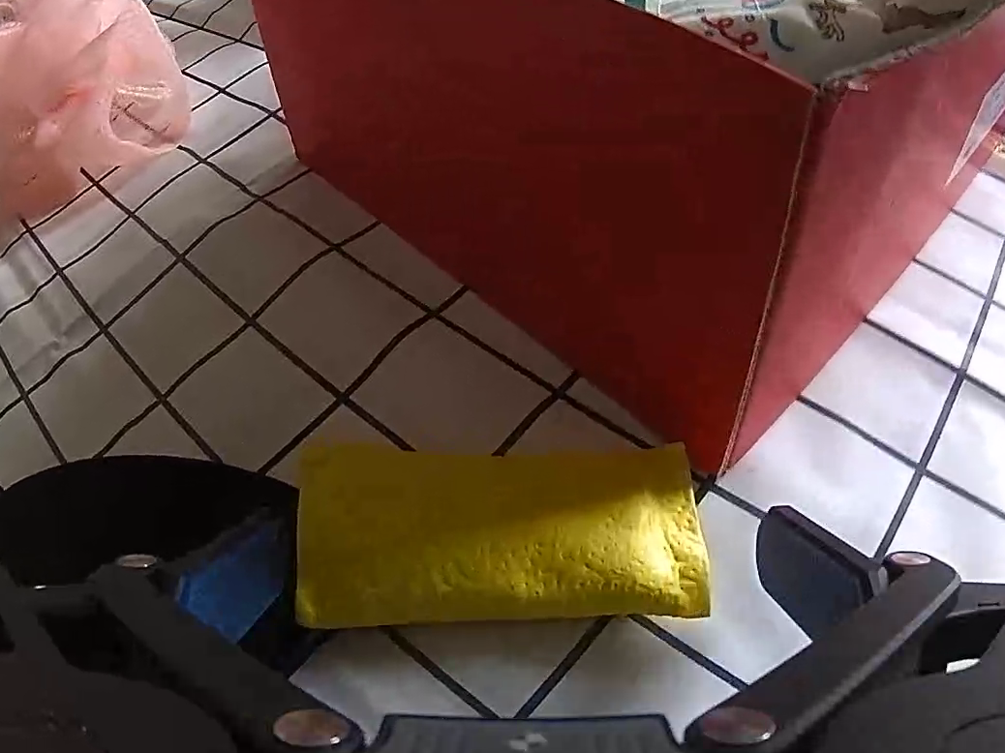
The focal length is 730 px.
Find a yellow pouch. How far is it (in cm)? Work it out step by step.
Location: (400, 536)
Endpoints: (502, 458), (502, 619)
Apparent span = 619 − 458 = 161 px
Real span ≈ 3.5 cm
Distance = focal length × real span ÷ apparent span = 730 × 3.5 ÷ 161 = 15.9 cm
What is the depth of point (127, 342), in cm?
21.6
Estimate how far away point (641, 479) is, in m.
0.16
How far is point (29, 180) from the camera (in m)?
0.25
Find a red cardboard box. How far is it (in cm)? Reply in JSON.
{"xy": [685, 218], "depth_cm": 12.9}
